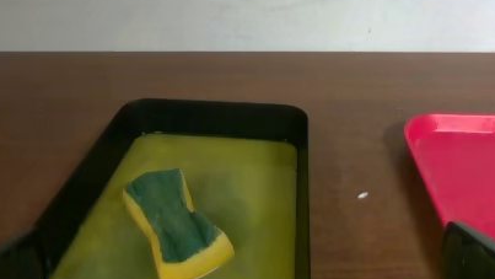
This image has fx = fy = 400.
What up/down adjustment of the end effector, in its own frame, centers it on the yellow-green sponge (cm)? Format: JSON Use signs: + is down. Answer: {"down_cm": 13.1}
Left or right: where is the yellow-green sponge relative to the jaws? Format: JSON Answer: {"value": "left"}
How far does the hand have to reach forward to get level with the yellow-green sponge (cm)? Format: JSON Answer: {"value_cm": 12.7}
